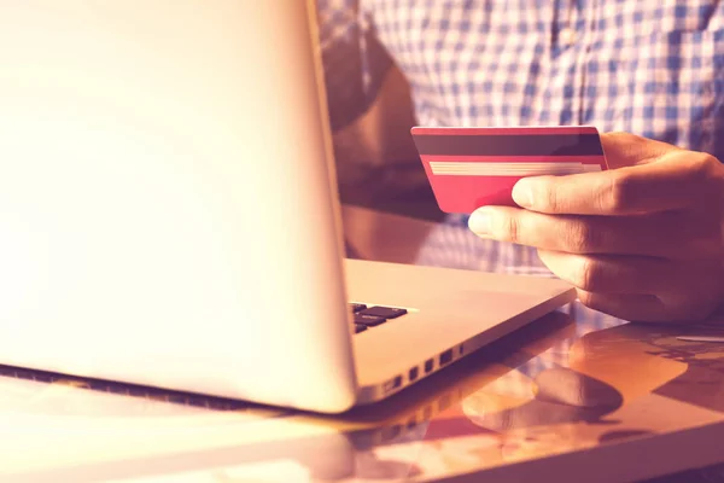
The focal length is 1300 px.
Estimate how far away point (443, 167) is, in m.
0.610
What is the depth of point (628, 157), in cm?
67.9
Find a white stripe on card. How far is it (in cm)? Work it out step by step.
Pixel: (509, 168)
Opposite edges: (430, 168), (600, 168)
Apparent size = 600 − 430 = 170 px
Real size ≈ 7.8 cm
Distance from the camera = focal length × real size ÷ apparent size = 1300 × 7.8 ÷ 170 = 59.6 cm
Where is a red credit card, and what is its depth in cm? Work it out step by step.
Pixel: (501, 159)
Opposite edges: (426, 169), (602, 147)
Apparent size = √((602 − 426)² + (169 − 147)²) = 177 px
Real size ≈ 8.1 cm
Distance from the camera = focal length × real size ÷ apparent size = 1300 × 8.1 ÷ 177 = 59.5 cm
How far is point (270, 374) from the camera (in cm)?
47.0
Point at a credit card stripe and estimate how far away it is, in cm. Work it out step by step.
Pixel: (511, 144)
Opposite edges: (416, 144), (600, 144)
Apparent size = 600 − 416 = 184 px
Real size ≈ 8.2 cm
Distance from the camera = focal length × real size ÷ apparent size = 1300 × 8.2 ÷ 184 = 57.9 cm
